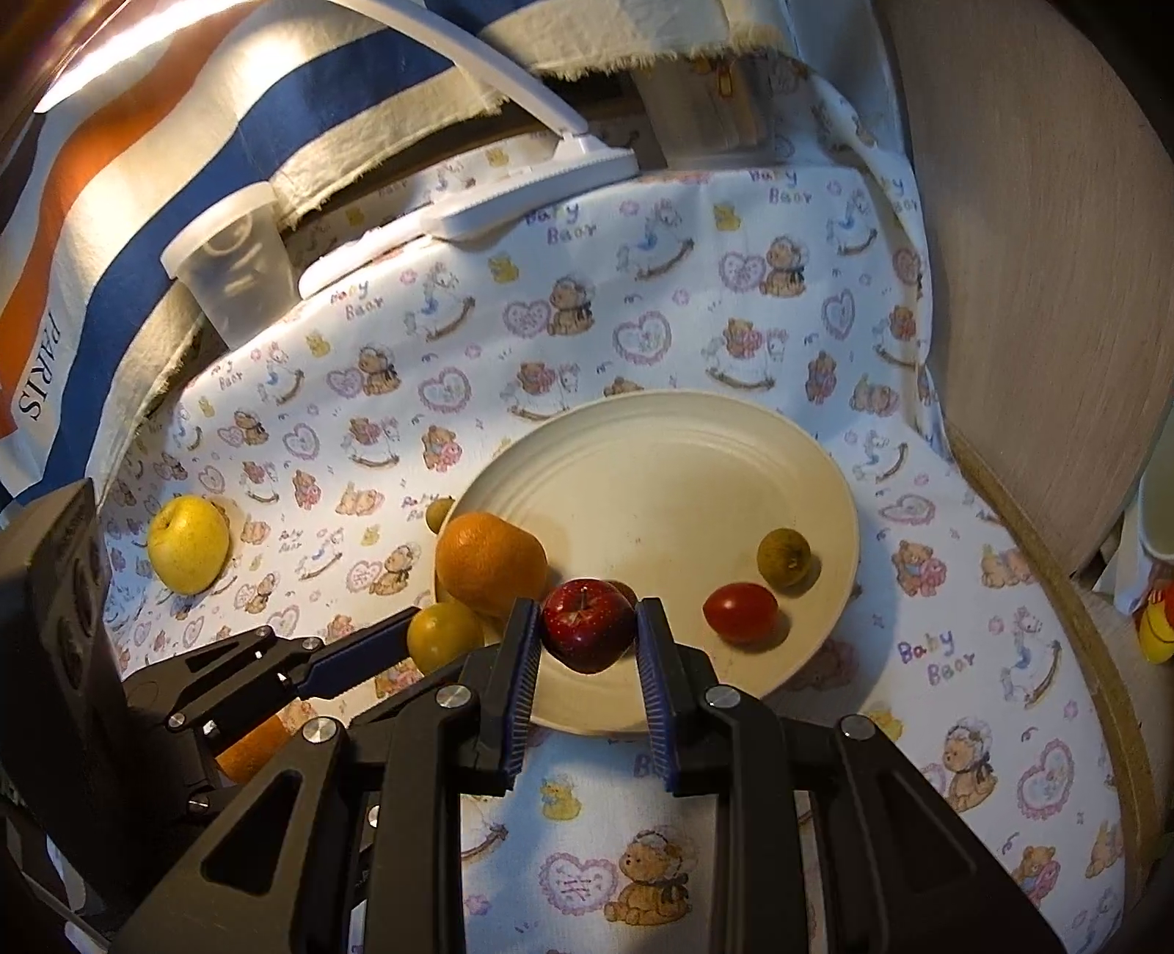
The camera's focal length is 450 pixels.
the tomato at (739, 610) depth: 16 centimetres
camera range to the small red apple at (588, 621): 11 centimetres
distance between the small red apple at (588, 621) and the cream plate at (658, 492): 13 centimetres
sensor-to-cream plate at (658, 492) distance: 23 centimetres
